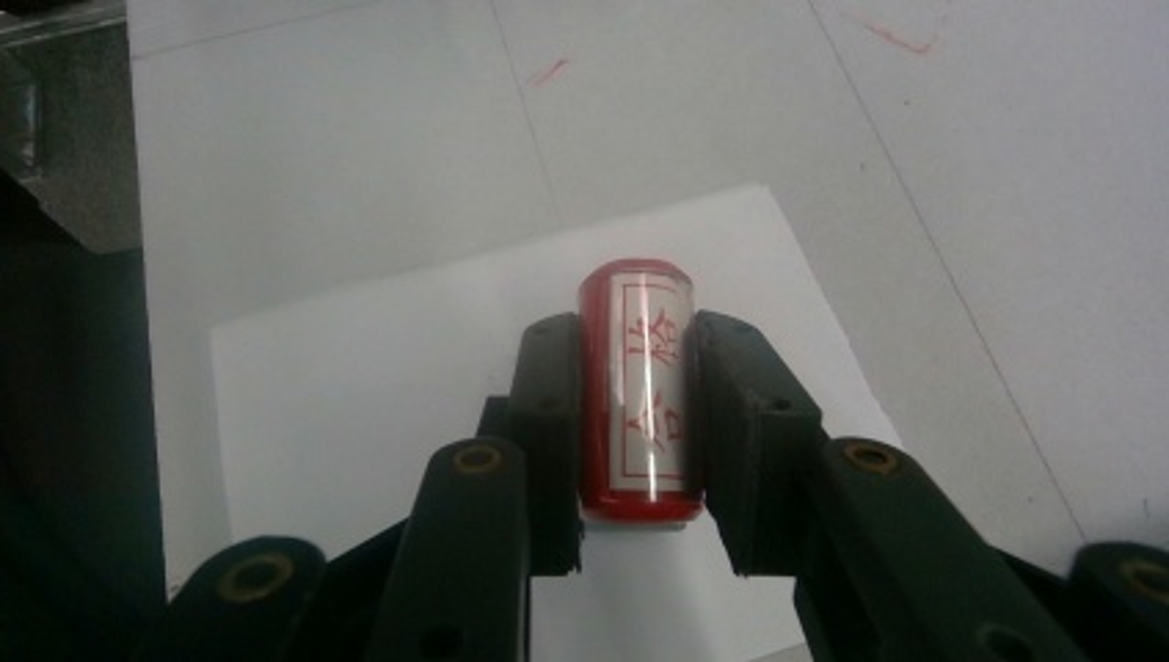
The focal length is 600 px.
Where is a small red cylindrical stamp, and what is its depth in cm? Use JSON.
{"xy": [638, 486], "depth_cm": 8.5}
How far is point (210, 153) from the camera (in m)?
0.16
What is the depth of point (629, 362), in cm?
9.0
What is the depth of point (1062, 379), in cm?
14.4
